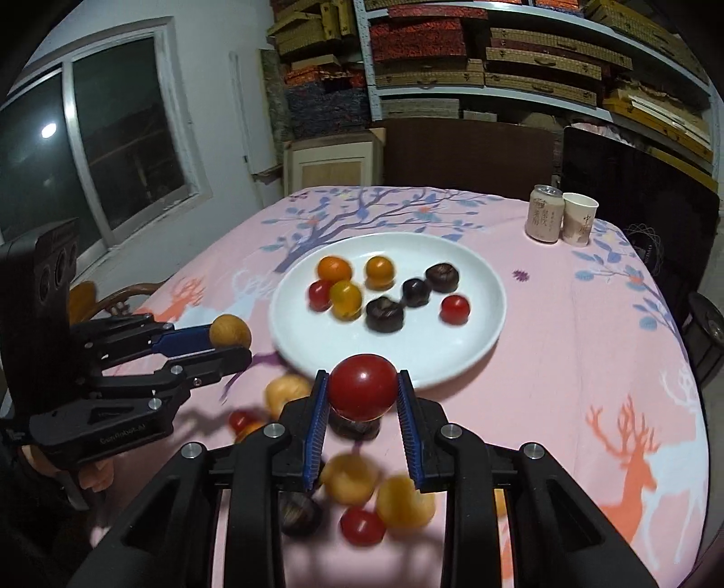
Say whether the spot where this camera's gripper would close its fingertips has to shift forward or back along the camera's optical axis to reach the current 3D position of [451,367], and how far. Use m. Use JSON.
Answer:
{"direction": "forward", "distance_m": 0.093}

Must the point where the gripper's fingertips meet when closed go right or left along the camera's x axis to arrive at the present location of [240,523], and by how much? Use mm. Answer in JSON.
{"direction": "left", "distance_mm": 29}

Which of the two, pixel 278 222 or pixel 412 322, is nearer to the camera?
pixel 412 322

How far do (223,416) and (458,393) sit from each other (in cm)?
22.5

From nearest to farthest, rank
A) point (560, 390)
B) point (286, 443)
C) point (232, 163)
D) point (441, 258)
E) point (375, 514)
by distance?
point (286, 443) < point (375, 514) < point (560, 390) < point (441, 258) < point (232, 163)

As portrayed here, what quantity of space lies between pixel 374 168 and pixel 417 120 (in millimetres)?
331

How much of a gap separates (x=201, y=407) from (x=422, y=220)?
1.521ft

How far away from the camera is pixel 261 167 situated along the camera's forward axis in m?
1.452

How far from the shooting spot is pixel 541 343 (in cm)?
25.2

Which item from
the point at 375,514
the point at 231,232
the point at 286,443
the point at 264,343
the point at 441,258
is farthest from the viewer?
the point at 231,232

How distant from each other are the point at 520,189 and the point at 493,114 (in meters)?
0.387

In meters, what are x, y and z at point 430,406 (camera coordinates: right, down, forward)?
(0.024, 0.035, 0.094)

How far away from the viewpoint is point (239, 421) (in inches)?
8.08

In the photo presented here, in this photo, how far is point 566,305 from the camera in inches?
11.30

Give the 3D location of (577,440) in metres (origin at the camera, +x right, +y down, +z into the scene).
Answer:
(0.183, 0.113, 0.166)

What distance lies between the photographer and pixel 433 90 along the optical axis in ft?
3.200

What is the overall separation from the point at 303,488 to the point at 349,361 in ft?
0.196

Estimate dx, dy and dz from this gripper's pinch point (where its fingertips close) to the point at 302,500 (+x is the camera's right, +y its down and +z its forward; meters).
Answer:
(-0.044, 0.096, 0.027)

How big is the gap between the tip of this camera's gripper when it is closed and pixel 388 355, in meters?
0.138

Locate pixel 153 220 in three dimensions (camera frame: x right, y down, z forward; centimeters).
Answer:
(-105.0, -44.2, 104.5)

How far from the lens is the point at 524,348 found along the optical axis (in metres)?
0.253

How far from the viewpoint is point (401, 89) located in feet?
3.397

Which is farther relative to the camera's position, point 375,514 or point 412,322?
point 412,322

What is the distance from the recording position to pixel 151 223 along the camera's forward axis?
101.6cm

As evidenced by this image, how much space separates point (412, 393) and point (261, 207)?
172.7cm

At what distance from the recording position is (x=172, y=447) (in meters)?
0.207

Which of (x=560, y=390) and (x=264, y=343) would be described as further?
(x=264, y=343)
